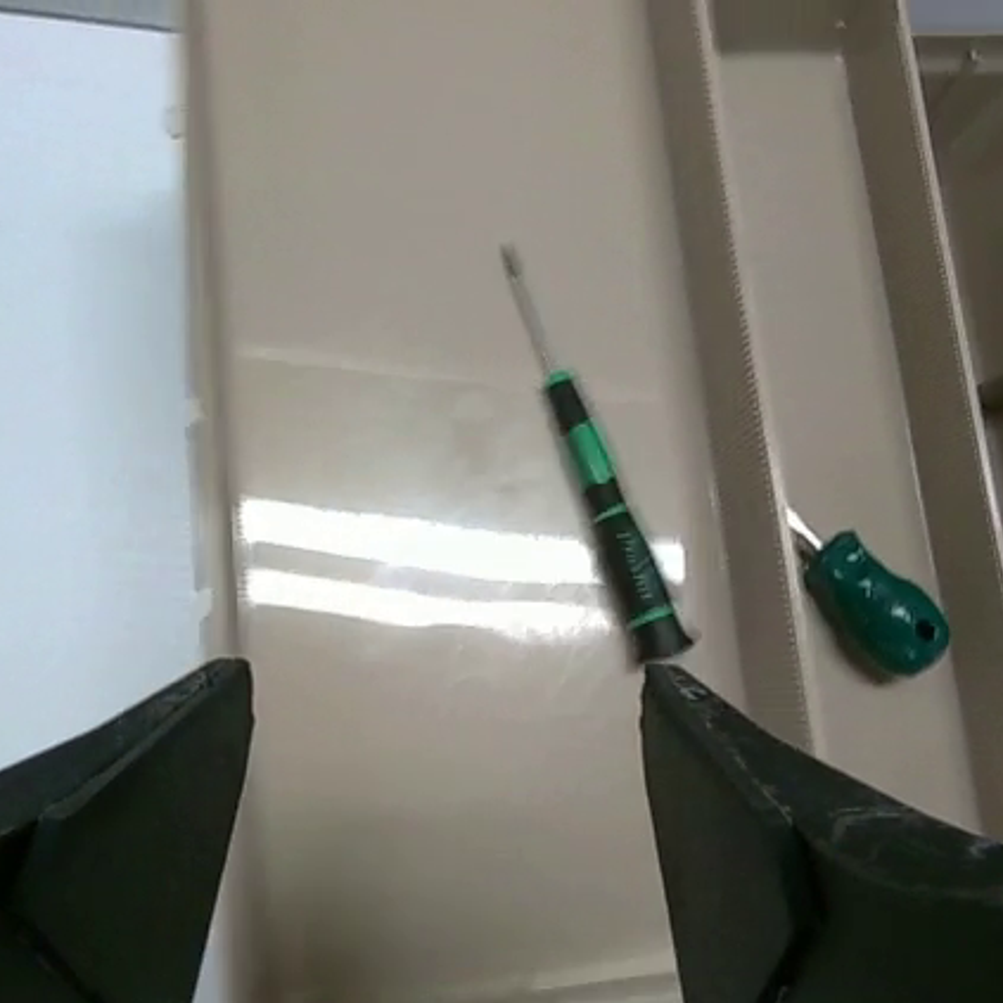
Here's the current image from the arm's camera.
### If this photo were printed as a transparency, would the handle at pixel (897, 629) appear on the left or right when viewed face-down?
left

### With x increasing rightward, is the step dx from the image centre to the handle positive?
yes

